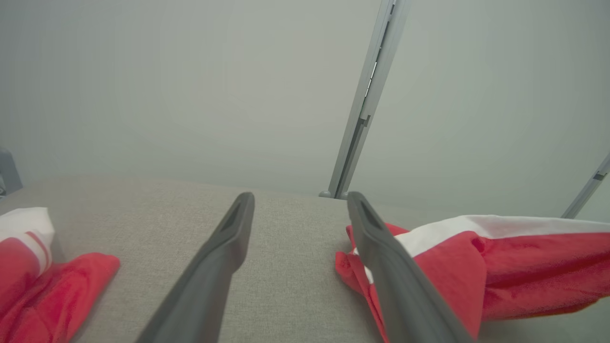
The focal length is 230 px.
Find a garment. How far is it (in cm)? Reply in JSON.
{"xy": [511, 267], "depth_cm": 21.2}
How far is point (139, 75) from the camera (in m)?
0.548
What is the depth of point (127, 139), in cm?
60.9
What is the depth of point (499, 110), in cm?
70.1
